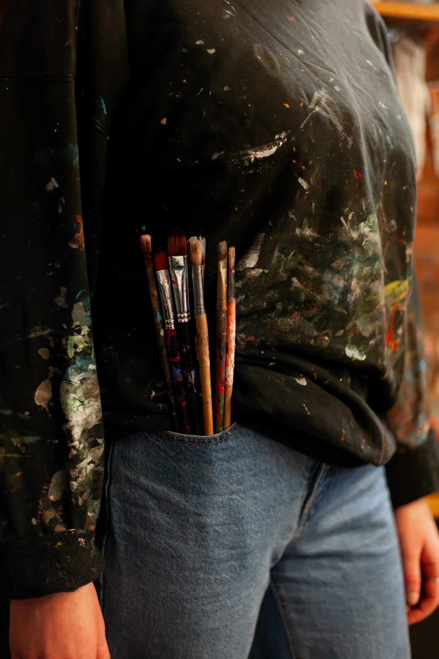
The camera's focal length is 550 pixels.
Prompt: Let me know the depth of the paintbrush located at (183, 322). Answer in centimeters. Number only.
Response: 55.7

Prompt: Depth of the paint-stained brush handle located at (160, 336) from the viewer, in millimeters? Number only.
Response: 560

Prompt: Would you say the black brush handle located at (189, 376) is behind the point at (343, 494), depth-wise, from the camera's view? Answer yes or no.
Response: No

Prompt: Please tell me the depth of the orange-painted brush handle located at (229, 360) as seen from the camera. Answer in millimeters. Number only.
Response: 560

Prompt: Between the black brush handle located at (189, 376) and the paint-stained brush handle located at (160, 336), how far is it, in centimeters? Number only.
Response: 5.0

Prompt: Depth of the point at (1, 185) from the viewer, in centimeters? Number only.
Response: 50.4

